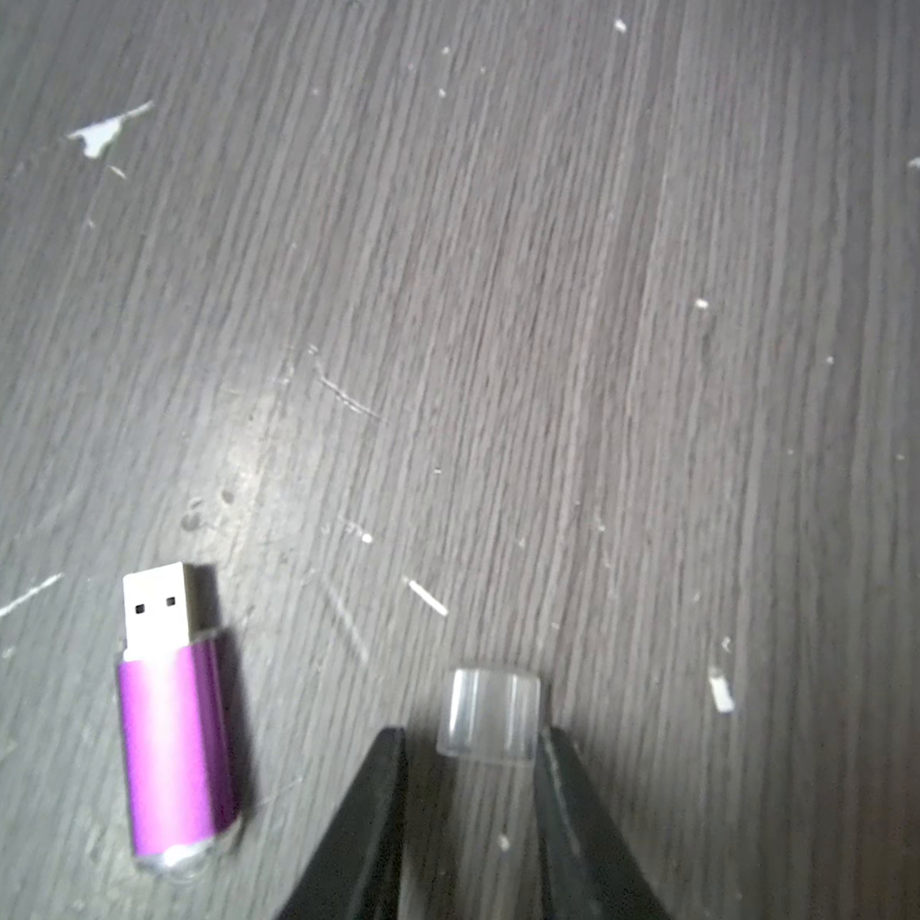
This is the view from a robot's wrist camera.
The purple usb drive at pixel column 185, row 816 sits 0.05 metres from the gripper's fingertips.
